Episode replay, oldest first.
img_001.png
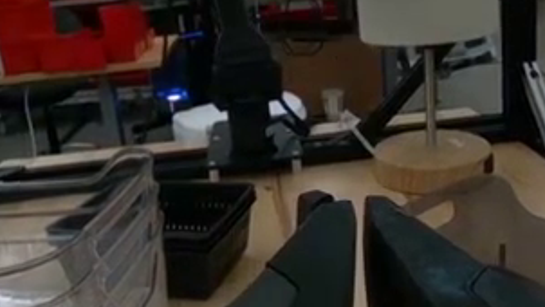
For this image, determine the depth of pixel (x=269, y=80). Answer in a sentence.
I'd say 74 centimetres.
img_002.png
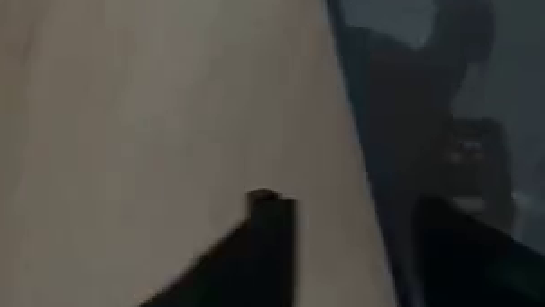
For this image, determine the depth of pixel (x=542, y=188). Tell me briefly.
Somewhere near 15 centimetres.
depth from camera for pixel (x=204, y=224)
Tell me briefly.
Roughly 17 centimetres.
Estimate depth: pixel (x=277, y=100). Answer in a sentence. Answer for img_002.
Pixel (x=277, y=100) sits about 16 centimetres away.
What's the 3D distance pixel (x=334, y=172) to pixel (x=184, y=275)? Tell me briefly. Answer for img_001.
Around 31 centimetres, point to point.
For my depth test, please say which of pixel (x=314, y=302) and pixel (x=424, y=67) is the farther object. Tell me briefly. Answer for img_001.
Pixel (x=424, y=67), by depth.
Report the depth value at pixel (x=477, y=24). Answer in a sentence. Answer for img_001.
It's 61 centimetres away.
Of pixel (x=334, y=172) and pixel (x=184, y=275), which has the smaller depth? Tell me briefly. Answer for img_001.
Pixel (x=184, y=275), by the look of it.
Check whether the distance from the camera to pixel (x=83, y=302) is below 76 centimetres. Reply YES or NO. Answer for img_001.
YES
